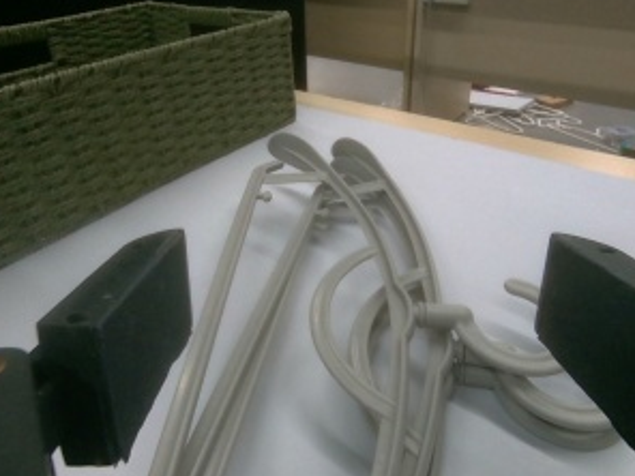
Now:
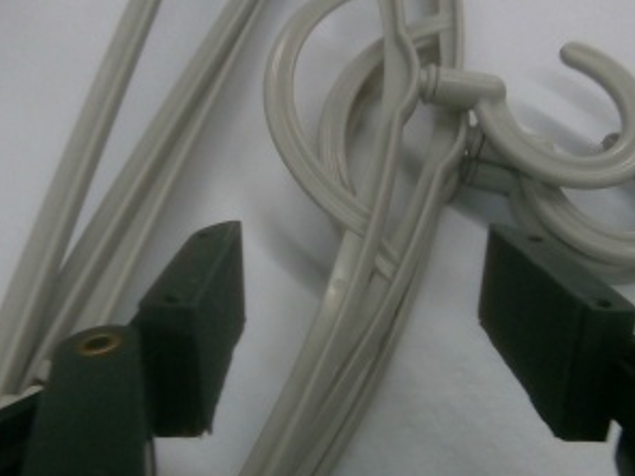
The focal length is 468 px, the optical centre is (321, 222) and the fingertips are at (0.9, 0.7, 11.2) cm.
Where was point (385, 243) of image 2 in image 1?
[409, 429]
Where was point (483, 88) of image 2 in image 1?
[457, 314]
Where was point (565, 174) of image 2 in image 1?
[528, 367]
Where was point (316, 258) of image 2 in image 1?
[356, 450]
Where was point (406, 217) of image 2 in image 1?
[421, 408]
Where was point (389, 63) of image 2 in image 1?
[391, 303]
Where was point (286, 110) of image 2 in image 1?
[327, 338]
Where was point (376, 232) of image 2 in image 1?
[402, 420]
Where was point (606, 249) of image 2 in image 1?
[574, 420]
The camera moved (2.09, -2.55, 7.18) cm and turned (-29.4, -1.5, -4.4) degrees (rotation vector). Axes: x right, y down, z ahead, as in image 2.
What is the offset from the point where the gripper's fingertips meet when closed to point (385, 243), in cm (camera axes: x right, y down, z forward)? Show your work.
Match in image 1: (409, 429)
Lens distortion: small
With the camera's turn undone = (409, 429) rotated by (29.4, 1.5, 4.4) degrees = (408, 183)
Parallax in y = 183 - 243 = -60 px
Pixels from centre = 183 - 222 = -39 px
Depth = (focal length * move down - pixels from centre * move ahead) / parallax = (468 * (-2.55) - (-39) * 7.18) / (-60) = (-1193.4 - (-280.02)) / (-60) = -913.38 / (-60) = 15.2 cm
Right of the camera = (x - centre x) * depth / focal length = (385 - 321) * 15.2 / 468 = 2.1 cm
Down from the camera = (y - centre y) * depth / focal length = (243 - 222) * 15.2 / 468 = 0.7 cm
From the fingertips = (right, down, depth) - fingertips = (2.1, 0.7, 15.2) - (0.9, 0.7, 11.2) = (1.2, 0.0, 4.0) cm
Between the fingers? no
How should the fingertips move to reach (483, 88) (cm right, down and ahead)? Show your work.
Match in image 1: (457, 314)
Lens distortion: small
With the camera's turn undone = (457, 314) rotated by (29.4, 1.5, 4.4) degrees = (476, 79)
Parallax in y = 79 - 88 = -9 px, too small to triangulate
Depth by eye: about 16.1 cm
Right of the camera = (x - centre x) * depth / focal length = (483 - 321) * 16.1 / 468 = 5.6 cm
Down from the camera = (y - centre y) * depth / focal length = (88 - 222) * 16.1 / 468 = -4.6 cm
From the fingertips = (right, down, depth) - fingertips = (5.6, -4.6, 16.1) - (0.9, 0.7, 11.2) = (4.7, -5.3, 4.9) cm
Between the fingers? no
